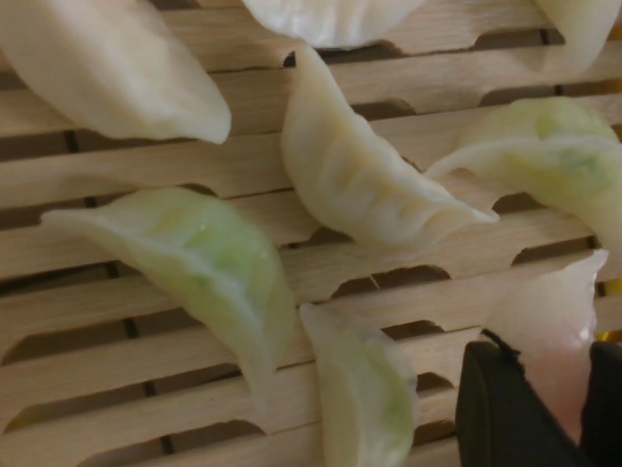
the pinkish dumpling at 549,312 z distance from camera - 10.4 centimeters
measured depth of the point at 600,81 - 16.2 centimeters
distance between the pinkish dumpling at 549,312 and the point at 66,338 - 10.3 centimeters
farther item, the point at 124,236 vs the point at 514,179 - the point at 514,179
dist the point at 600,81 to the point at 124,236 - 13.2 centimeters
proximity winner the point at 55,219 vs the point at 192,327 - the point at 55,219
